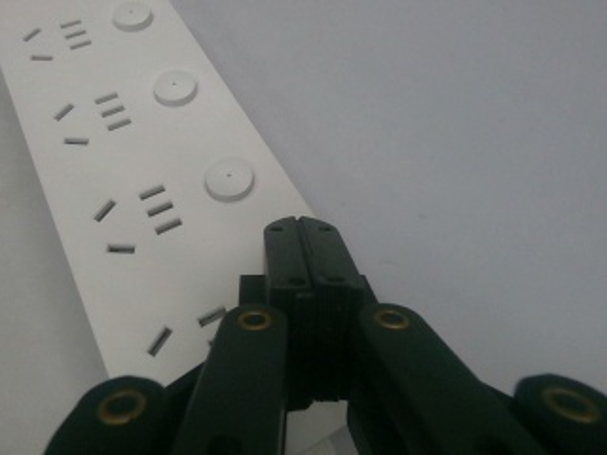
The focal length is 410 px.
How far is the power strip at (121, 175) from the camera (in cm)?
12.5
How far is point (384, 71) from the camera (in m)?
0.192
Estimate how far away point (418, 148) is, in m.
0.171
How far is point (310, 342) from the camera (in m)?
0.074
